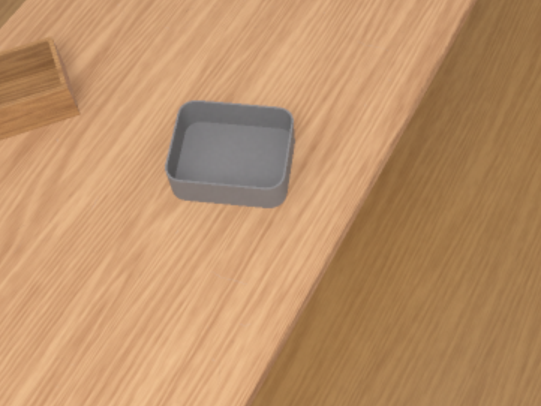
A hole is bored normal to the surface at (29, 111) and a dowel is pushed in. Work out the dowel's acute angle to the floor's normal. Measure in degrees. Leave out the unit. 90
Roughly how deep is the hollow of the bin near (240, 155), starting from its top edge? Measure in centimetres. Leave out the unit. 4
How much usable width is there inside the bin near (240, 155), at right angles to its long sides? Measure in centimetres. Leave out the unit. 11
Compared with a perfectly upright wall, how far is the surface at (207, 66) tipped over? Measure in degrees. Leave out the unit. 90
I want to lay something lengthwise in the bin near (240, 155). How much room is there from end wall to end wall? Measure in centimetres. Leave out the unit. 14
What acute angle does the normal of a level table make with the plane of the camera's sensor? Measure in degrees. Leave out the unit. 61
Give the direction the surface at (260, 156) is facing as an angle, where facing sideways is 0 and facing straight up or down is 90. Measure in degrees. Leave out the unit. 90
